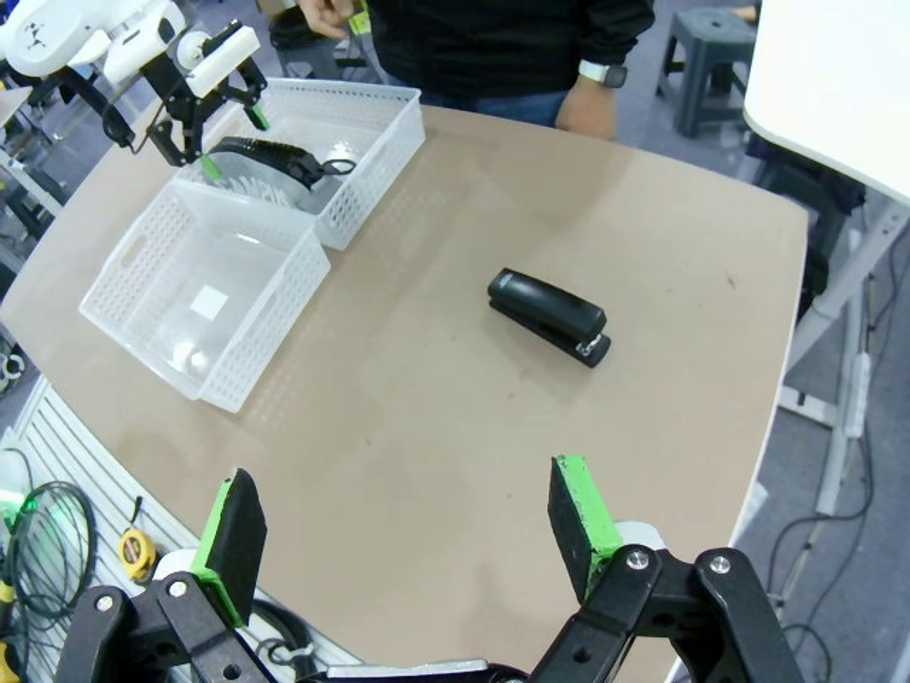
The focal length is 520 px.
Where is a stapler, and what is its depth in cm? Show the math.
Pixel: (550, 318)
Opposite edges: (495, 276), (609, 346)
Span in the image = √((609 − 495)² + (346 − 276)²) = 134 px
Actual span ≈ 11.9 cm
Distance from the camera = focal length × actual span ÷ span in the image = 520 × 11.9 ÷ 134 = 46.2 cm
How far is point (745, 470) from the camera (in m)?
0.38
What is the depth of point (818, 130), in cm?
51.3
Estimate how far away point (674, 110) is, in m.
1.75
